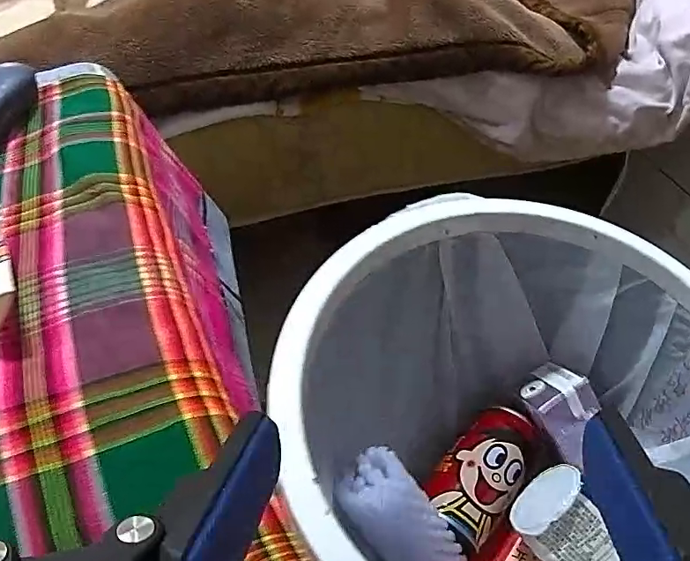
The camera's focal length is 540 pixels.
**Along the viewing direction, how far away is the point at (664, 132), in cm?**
~63.1 centimeters

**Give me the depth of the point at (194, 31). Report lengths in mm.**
~529 millimeters

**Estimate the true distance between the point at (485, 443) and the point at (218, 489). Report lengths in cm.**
~24.0 centimeters

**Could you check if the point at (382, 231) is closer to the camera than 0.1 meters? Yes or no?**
no

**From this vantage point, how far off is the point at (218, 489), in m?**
~0.091 meters

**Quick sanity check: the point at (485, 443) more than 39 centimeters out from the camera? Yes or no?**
no

